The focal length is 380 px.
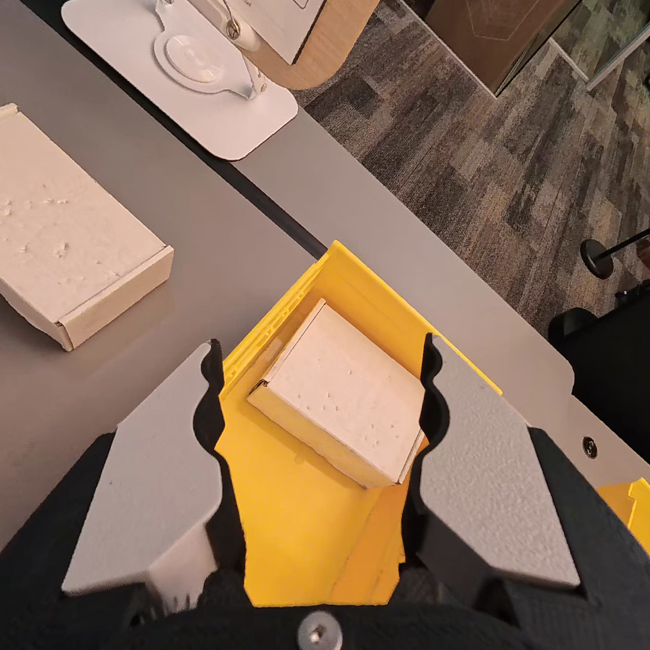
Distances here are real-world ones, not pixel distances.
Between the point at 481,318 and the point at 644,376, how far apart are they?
0.402 m

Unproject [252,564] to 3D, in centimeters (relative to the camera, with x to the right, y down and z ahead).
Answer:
(-6.1, 20.4, 29.5)

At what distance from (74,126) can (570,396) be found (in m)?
0.740

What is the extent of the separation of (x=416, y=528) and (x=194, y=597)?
4.3 cm

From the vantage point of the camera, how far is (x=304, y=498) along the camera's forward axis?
33.5 centimetres

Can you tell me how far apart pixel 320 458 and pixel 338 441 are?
0.051 m

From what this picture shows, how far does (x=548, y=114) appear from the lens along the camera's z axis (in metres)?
2.683

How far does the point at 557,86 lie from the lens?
2935mm

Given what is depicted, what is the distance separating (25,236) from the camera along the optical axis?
28.3 centimetres

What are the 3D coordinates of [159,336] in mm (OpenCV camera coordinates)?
(-150, 15, 345)

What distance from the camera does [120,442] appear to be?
0.084 m

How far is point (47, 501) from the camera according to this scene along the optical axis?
69mm

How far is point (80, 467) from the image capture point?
0.077 m

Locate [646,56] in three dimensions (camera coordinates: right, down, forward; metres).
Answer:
(3.209, -2.612, 4.179)

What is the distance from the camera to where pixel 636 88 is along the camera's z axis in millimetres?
3701

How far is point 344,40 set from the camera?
1.072 ft

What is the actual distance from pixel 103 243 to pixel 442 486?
31.7 cm
